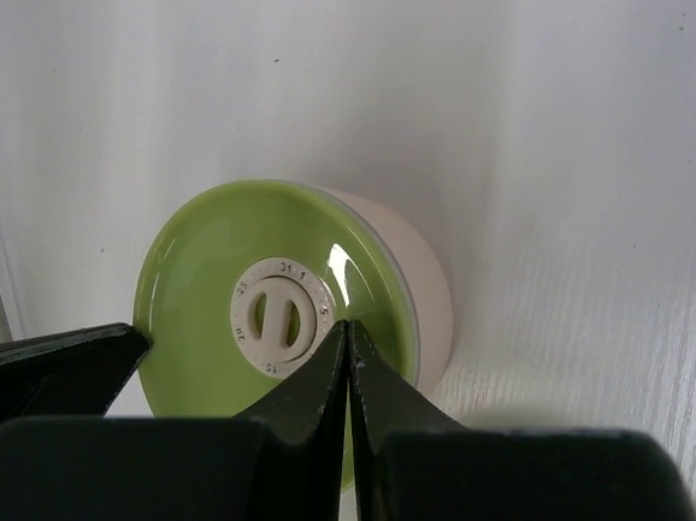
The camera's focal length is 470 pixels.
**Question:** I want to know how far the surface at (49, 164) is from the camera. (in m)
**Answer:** 0.314

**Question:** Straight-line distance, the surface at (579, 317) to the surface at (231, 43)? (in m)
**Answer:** 0.214

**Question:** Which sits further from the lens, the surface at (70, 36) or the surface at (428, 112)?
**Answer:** surface at (70, 36)

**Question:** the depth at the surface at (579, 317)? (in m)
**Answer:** 0.185

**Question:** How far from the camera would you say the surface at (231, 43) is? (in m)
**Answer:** 0.248

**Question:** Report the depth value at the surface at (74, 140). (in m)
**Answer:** 0.303

